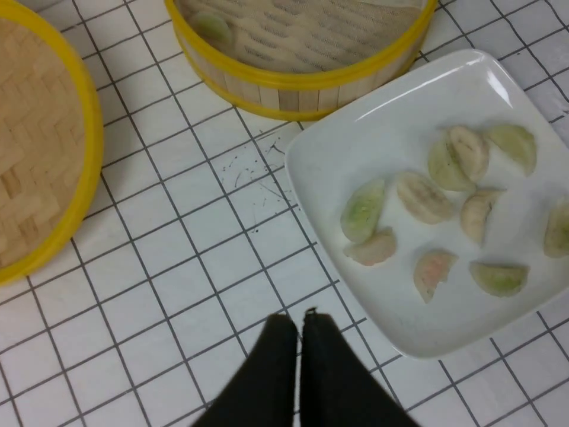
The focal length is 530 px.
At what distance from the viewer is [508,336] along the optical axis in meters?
0.454

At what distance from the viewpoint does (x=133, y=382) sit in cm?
44.9

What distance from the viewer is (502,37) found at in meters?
0.542

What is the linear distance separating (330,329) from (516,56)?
51.8 centimetres

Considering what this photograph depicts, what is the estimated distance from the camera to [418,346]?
444 millimetres

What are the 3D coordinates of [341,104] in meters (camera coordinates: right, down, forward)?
(0.053, -0.102, 0.500)

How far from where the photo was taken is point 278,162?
506 mm

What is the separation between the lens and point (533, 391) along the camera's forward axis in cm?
44.1

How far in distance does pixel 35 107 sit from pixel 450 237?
0.386 m

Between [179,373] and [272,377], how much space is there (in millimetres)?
389

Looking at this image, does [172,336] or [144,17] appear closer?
[172,336]

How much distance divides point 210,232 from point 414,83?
0.239 metres

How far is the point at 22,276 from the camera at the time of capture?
1.486ft

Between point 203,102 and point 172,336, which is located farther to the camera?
point 203,102

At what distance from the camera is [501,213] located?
18.98 inches

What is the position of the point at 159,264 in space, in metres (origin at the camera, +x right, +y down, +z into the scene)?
(-0.112, 0.045, 0.479)

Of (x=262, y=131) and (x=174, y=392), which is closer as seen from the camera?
(x=174, y=392)

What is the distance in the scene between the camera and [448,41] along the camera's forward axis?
0.542 metres

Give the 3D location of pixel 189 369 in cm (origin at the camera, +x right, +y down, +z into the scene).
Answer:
(-8.0, 13.2, 45.1)

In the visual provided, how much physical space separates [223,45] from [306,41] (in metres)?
0.079

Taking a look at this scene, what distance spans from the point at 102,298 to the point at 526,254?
0.374m
